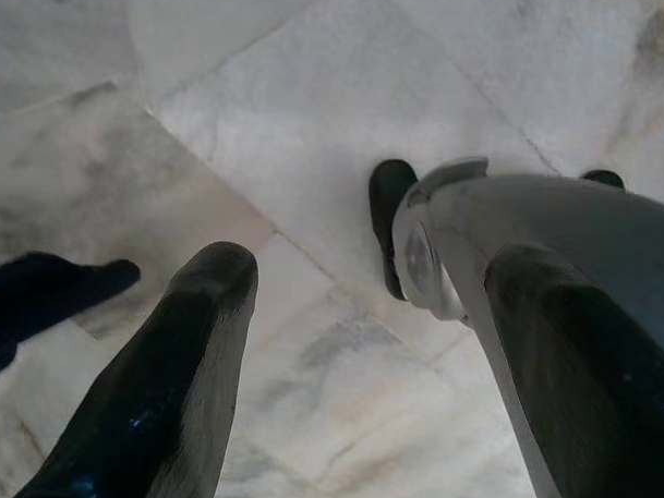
The range from the camera to pixel (x=70, y=202) is 596 mm.
The estimated depth of pixel (x=282, y=489) from the camera is 687 mm.
Between pixel (x=364, y=445) and pixel (x=466, y=9), the one lying at greater depth is pixel (x=364, y=445).
Along the camera's viewing axis, pixel (x=575, y=84) is 556 mm out.
